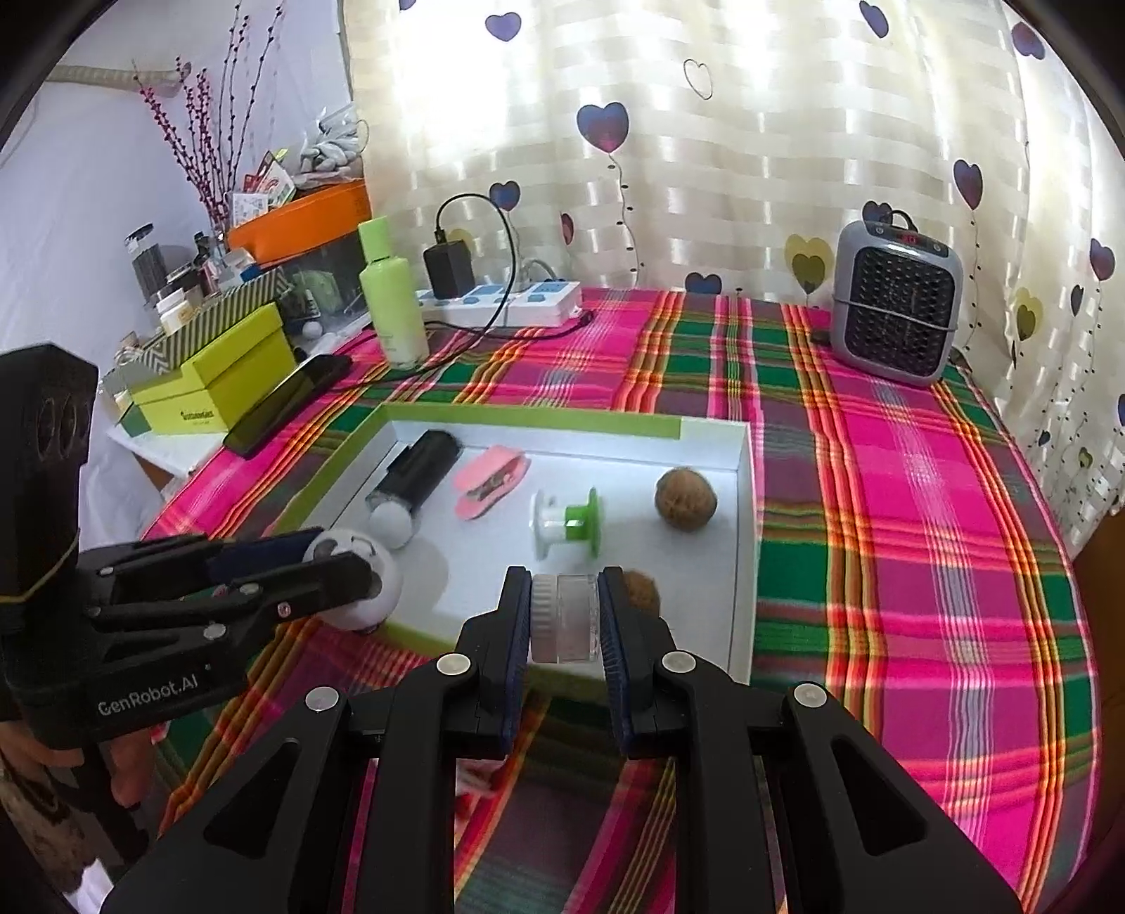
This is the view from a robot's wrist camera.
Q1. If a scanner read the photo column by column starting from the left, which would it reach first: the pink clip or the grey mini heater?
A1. The pink clip

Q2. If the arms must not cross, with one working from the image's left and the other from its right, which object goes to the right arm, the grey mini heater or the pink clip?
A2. The grey mini heater

